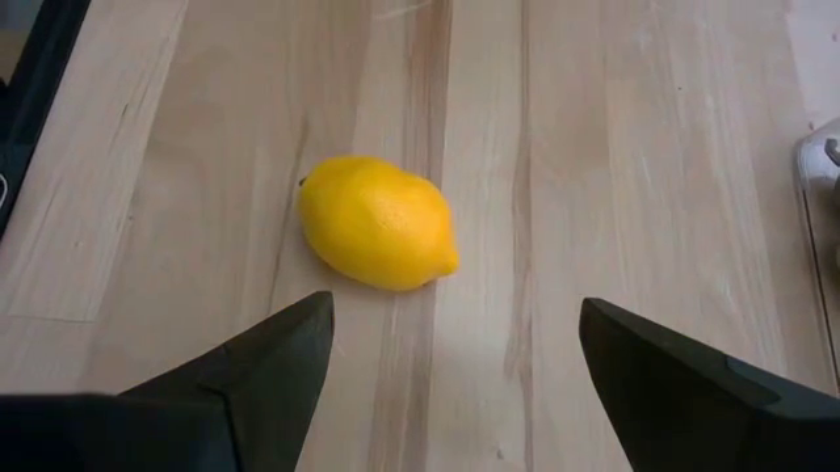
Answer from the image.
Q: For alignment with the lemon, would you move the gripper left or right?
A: left
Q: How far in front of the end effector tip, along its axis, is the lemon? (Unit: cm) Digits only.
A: 5.3
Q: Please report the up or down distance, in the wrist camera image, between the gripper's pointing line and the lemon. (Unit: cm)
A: 1.1 up
